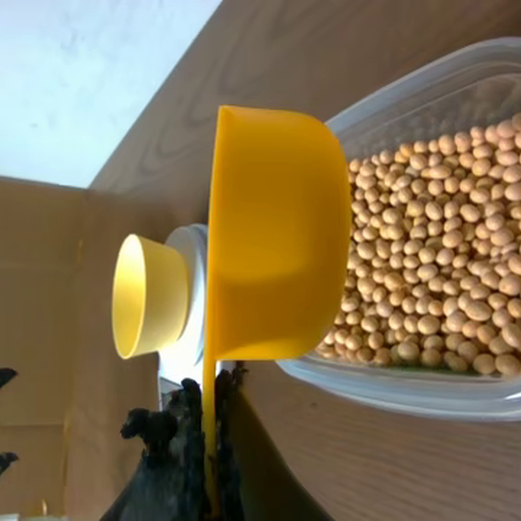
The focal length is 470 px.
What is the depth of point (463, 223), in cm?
17.7
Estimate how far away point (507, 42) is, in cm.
13.8
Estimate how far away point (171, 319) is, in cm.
41.6
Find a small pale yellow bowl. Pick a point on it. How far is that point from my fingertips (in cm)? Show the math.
Where the fingertips would meet: at (192, 430), depth ≈ 9.5 cm
Small pale yellow bowl: at (151, 272), depth ≈ 40.6 cm
Forward = object depth - fingertip depth = 40.6 - 9.5 = 31.1 cm
Right of the fingertips ≈ -3.6 cm
Down from the fingertips ≈ -2.2 cm
Straight-line distance = √(forward² + right² + down²) = √(31.1² + (-3.6)² + (-2.2)²) = 31.4 cm
